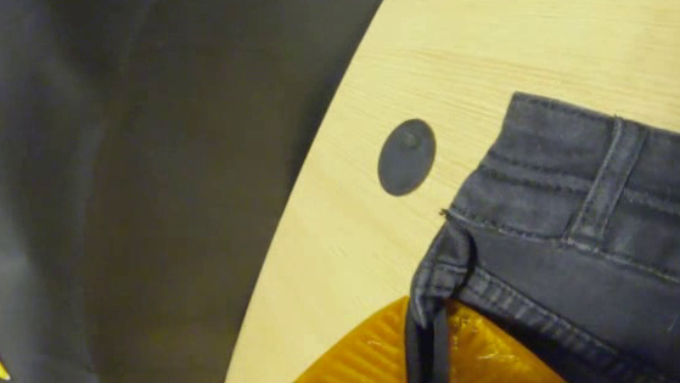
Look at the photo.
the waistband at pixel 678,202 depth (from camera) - 10.0 centimetres
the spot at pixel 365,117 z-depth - 32.4 centimetres
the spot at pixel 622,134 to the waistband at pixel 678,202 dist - 4.1 centimetres
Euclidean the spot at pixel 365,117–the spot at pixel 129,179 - 22.4 centimetres
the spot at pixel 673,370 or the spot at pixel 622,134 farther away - the spot at pixel 622,134
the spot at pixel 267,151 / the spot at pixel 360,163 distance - 11.9 centimetres
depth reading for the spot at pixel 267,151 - 38.6 centimetres
